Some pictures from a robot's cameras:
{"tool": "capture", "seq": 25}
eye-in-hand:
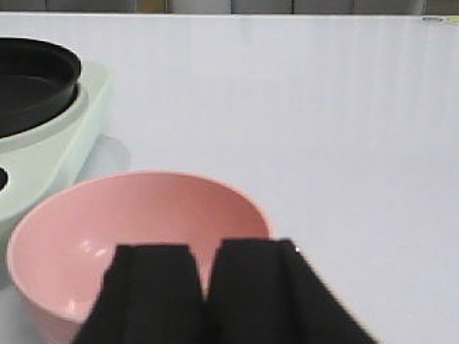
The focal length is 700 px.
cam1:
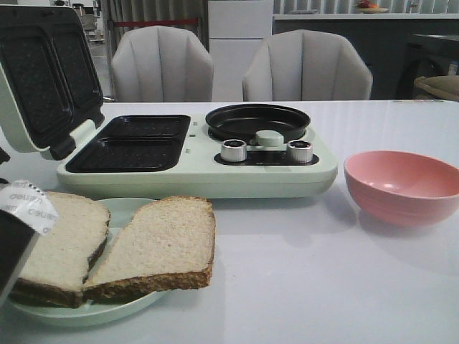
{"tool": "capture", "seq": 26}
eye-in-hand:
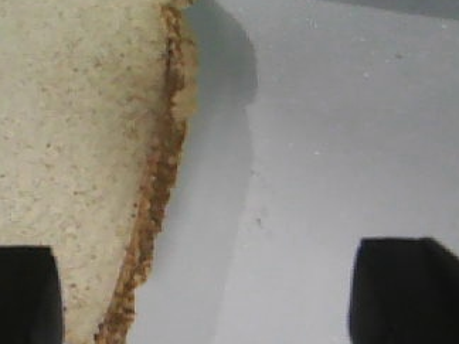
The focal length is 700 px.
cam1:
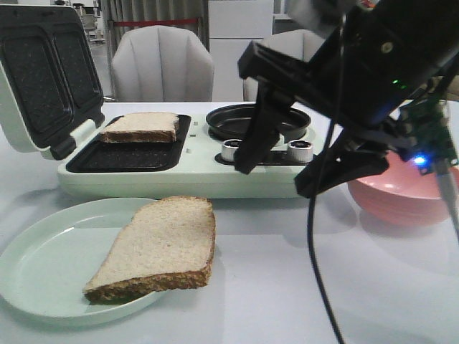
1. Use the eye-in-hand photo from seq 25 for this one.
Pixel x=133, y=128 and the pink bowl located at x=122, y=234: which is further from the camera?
Pixel x=133, y=128 is more distant.
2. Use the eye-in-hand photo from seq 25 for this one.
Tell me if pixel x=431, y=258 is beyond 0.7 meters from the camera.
no
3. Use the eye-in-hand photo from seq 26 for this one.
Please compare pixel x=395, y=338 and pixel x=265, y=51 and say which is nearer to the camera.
Pixel x=395, y=338 sits closer.
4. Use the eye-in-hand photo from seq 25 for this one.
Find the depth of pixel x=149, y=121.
It's 0.610 meters away.
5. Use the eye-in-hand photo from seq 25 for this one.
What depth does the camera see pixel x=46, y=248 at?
Estimated at 0.367 meters.
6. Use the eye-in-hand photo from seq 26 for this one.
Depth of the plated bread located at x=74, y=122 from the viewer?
Estimated at 0.223 meters.
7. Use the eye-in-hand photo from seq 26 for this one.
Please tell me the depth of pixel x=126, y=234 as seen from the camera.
The camera is 0.205 meters from pixel x=126, y=234.
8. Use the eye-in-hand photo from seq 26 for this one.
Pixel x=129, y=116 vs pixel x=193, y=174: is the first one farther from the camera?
no
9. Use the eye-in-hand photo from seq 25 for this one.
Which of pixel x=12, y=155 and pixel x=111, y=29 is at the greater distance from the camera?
Pixel x=111, y=29, by depth.
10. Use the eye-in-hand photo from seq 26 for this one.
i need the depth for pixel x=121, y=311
Close to 0.208 meters.
